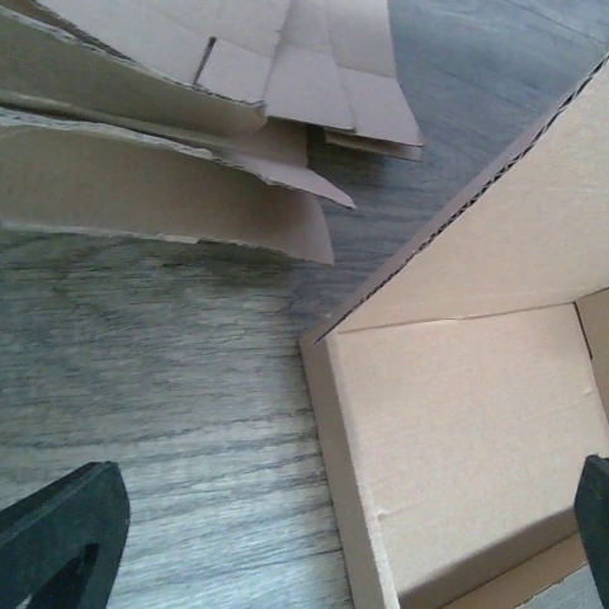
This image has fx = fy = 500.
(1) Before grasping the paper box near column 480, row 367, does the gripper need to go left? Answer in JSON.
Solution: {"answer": false}
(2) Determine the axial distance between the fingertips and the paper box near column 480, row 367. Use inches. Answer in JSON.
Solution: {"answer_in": 6.3}
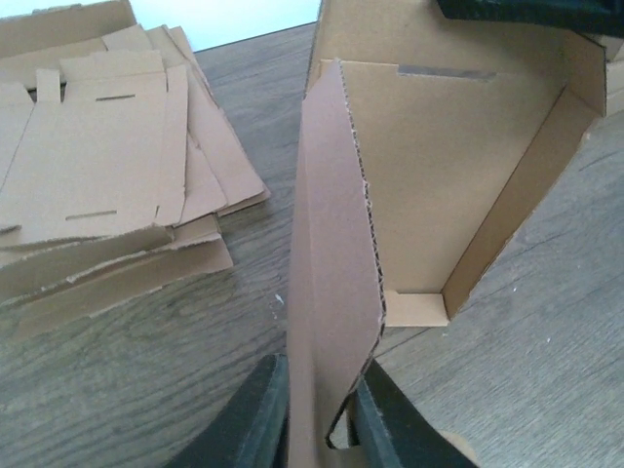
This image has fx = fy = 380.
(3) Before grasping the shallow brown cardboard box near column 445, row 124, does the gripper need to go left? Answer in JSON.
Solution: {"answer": false}
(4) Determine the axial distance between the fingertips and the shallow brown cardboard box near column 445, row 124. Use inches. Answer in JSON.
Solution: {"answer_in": 4.6}
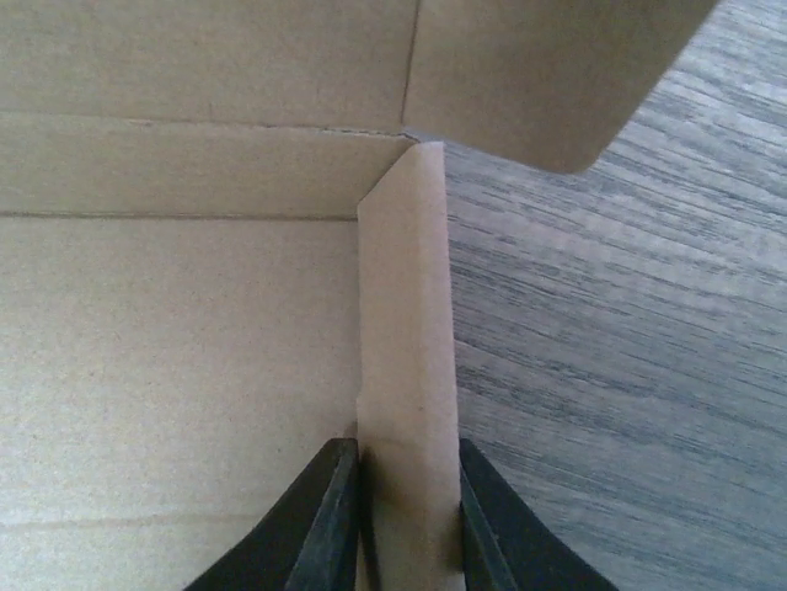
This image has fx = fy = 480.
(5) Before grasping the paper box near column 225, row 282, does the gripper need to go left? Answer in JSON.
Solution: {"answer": true}
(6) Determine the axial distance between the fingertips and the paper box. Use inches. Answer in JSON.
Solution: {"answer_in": 0.8}
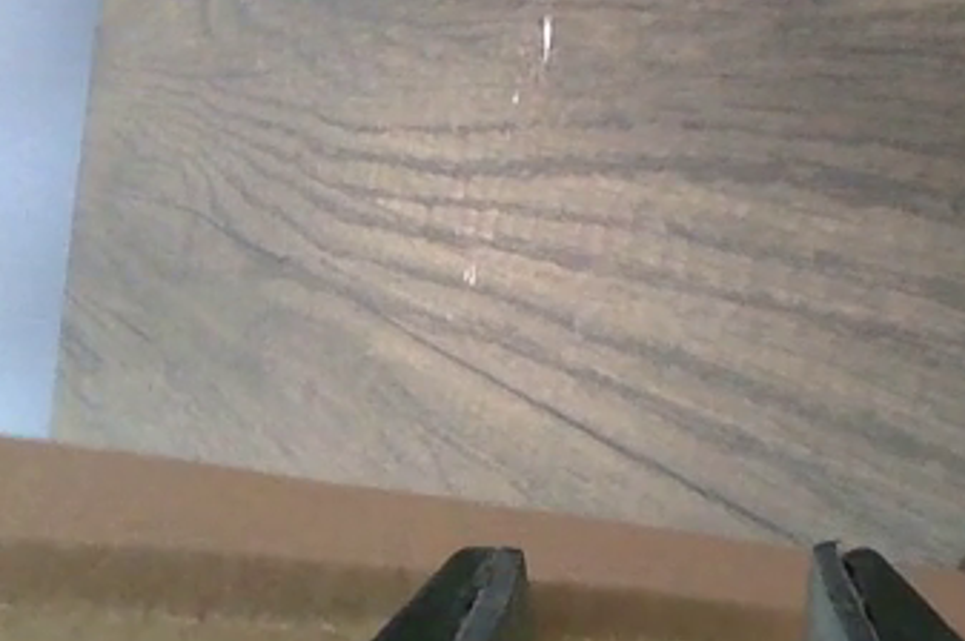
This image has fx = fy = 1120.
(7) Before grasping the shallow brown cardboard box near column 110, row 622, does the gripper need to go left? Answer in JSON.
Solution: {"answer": true}
